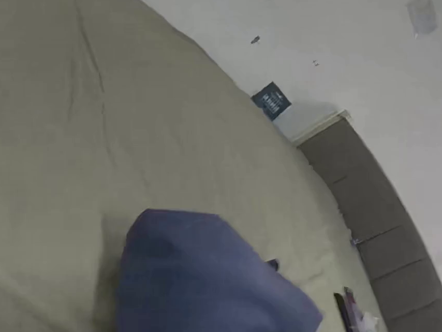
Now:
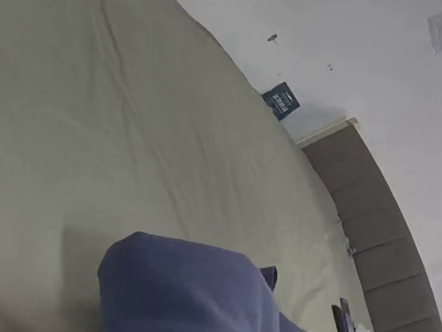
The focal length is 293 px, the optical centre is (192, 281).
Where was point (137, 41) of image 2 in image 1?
[115, 54]
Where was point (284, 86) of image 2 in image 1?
[273, 86]
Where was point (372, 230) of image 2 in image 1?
[373, 219]
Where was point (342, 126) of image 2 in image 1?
[334, 120]
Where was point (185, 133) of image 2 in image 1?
[164, 133]
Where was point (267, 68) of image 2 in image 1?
[254, 70]
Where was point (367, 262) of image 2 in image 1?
[370, 251]
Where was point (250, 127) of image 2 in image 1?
[236, 126]
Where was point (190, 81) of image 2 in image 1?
[170, 86]
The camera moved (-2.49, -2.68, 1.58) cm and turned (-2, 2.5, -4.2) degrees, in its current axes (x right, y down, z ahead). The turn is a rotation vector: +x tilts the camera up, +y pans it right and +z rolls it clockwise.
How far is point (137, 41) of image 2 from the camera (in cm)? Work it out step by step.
Match in image 1: (115, 54)
Lens distortion: too large to triangulate
Depth by eye ≈ 27.0 cm
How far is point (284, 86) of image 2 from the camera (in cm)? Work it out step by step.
Match in image 1: (273, 86)
Lens distortion: too large to triangulate
Depth by eye ≈ 105.0 cm
